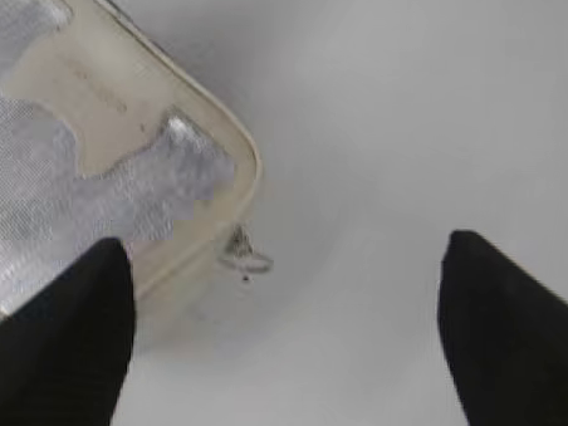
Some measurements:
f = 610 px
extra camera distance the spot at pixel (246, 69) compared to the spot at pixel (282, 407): 0.057 meters
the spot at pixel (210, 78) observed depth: 0.437 meters
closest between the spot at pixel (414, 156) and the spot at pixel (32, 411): The spot at pixel (32, 411)
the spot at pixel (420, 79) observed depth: 0.449 meters
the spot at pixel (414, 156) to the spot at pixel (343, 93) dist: 0.068 meters
